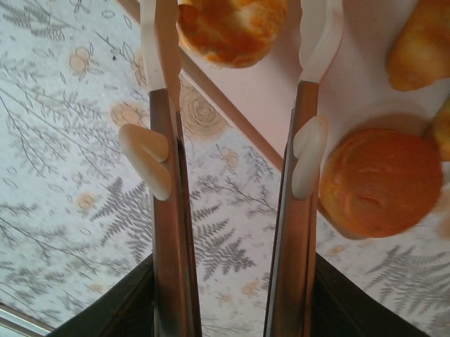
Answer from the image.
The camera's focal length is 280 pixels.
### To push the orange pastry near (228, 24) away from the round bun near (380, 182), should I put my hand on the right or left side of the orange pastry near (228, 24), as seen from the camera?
Right.

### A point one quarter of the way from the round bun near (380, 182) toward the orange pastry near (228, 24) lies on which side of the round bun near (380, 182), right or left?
Left.

